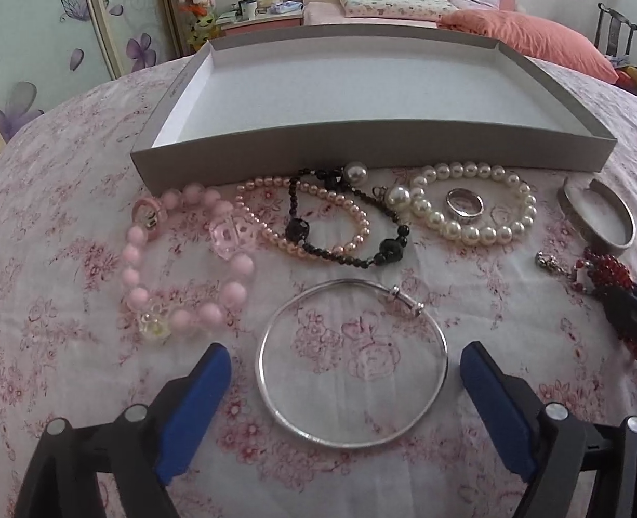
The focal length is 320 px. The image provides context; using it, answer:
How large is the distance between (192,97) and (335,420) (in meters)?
0.254

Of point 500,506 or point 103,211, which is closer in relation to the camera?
point 500,506

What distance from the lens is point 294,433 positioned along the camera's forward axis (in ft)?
0.329

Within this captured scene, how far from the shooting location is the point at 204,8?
1.384 meters

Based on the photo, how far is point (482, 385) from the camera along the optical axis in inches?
3.26

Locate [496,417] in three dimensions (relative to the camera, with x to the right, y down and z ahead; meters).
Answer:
(0.048, 0.044, 0.070)

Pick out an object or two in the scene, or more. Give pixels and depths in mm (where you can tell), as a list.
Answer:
- empty grey tray [369, 151]: 157 mm
- thin silver bangle [352, 361]
- pink bead bracelet [182, 262]
- white pearl bracelet [478, 216]

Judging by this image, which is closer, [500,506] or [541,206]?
[500,506]

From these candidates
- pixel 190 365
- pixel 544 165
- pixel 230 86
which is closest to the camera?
pixel 190 365

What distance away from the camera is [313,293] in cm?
13.1

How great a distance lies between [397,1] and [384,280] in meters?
1.811

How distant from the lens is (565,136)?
0.143 m

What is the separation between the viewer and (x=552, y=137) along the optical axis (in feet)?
0.473

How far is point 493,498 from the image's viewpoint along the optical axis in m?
0.077

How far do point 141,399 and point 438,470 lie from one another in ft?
0.387

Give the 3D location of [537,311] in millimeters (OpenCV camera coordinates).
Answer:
(97, 24, 117)

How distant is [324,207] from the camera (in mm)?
158

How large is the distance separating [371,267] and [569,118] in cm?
22.9
